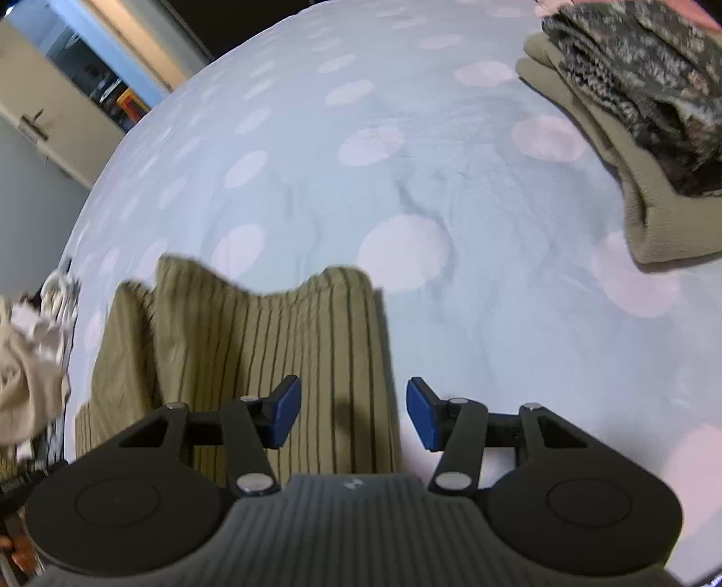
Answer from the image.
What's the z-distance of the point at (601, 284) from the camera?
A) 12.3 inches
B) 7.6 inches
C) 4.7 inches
B
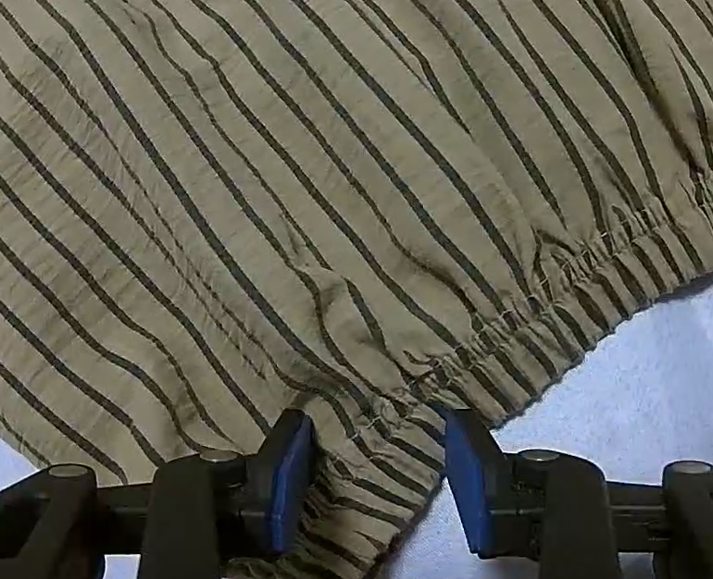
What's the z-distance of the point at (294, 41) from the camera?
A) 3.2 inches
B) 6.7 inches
B
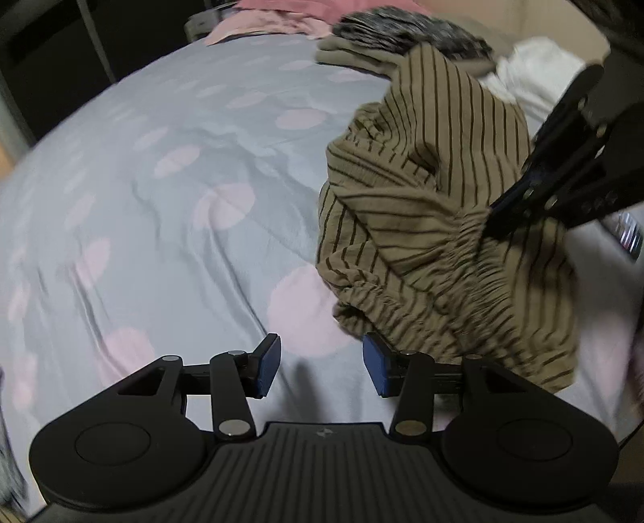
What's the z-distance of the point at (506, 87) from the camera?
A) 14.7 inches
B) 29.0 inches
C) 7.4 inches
A
